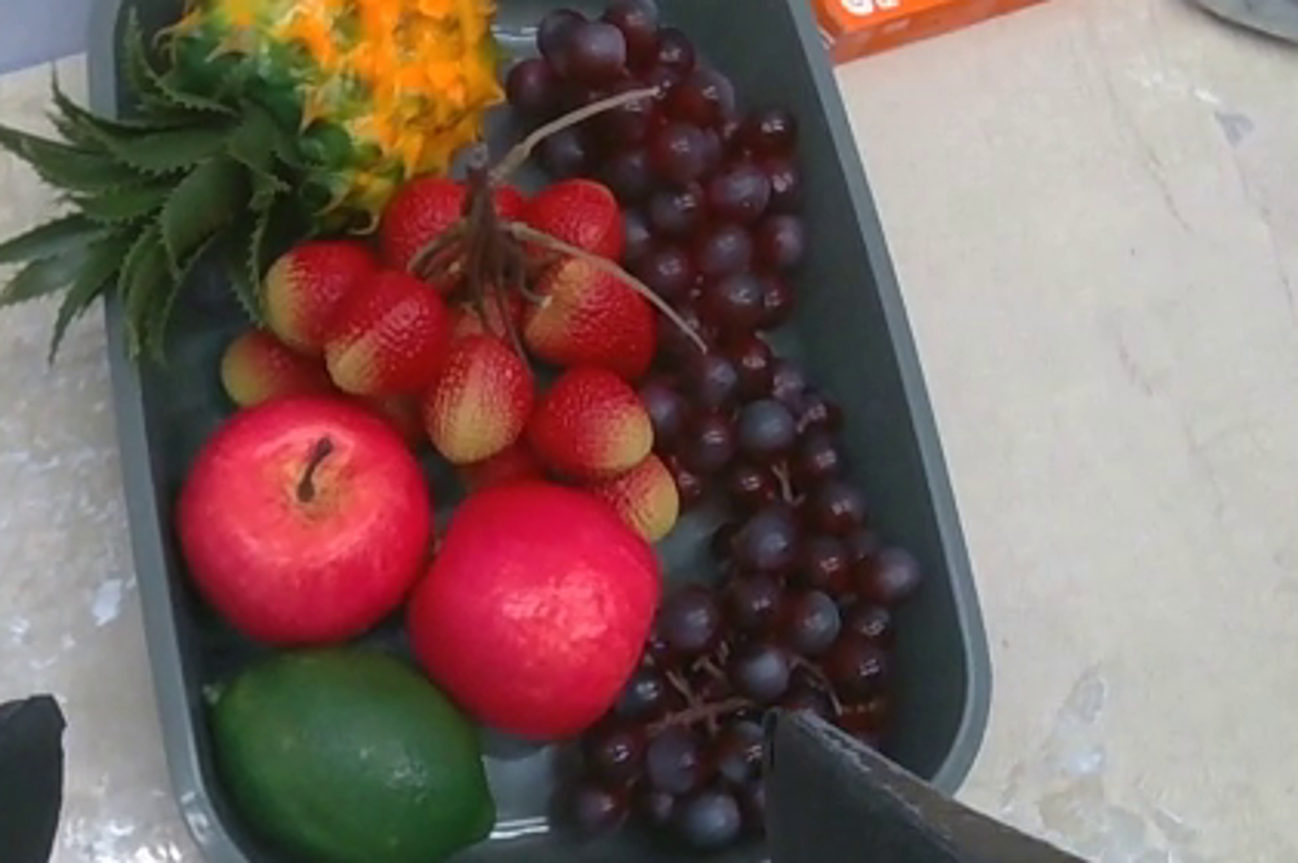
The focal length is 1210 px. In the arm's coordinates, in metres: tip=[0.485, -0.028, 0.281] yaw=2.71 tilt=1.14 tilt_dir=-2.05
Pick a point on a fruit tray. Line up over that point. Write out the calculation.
Fruit tray: at (923, 547)
Spot straight below the gripper: (362, 837)
Offset right in the image ≈ 0.181 m
Offset up in the image ≈ 0.093 m
Image right, in the arm's axes = (cos(yaw), sin(yaw)) = (cos(2.71), sin(2.71)) = (-0.908, 0.418)
Image up, in the arm's axes = (-sin(yaw), cos(yaw)) = (-0.418, -0.908)
Move = offset right × image right + offset up × image up = 0.181 × (-0.908, 0.418) + 0.093 × (-0.418, -0.908) = (-0.203, -0.009) m
New position = tip + move = (0.485, -0.028) + (-0.203, -0.009) = (0.282, -0.037) m
Length of the move = √((-0.203)² + (-0.009)²) = 0.203 m
Lined up before the move (within 0.02 m)? 0.203 ≥ 0.02, so no
